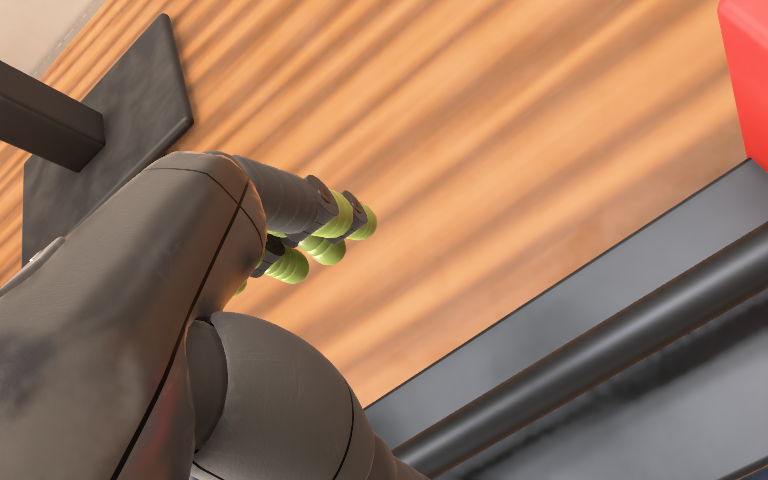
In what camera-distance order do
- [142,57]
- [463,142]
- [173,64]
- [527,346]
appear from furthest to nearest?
[142,57] → [173,64] → [463,142] → [527,346]

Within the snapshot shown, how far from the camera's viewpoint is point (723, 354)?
24.3cm

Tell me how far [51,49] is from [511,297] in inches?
126.83

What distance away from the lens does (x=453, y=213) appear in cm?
39.9

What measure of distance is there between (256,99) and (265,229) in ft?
1.574

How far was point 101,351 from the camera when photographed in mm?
78

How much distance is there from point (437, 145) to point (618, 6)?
0.487 feet

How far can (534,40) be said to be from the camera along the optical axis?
40.8 centimetres

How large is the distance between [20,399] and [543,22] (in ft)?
1.349

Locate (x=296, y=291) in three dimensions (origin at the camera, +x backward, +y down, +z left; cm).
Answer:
(-46.0, 4.1, 6.9)

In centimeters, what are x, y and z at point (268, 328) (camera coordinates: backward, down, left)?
(-10.4, 1.6, 2.1)

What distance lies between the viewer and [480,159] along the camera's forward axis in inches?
15.79

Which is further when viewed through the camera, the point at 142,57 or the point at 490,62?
the point at 142,57

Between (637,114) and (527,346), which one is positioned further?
(637,114)

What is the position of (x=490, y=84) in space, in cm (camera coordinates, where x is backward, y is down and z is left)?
(-41.8, -11.2, -7.6)

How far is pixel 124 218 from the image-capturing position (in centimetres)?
10.6

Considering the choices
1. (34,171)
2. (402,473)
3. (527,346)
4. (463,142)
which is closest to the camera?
(402,473)

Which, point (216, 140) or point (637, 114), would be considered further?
point (216, 140)

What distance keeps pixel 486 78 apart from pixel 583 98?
0.078 meters

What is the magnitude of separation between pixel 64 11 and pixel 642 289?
3.196m

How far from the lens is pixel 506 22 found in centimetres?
42.8

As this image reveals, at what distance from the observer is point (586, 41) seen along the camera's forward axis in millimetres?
384

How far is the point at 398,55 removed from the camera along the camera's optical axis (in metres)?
0.483
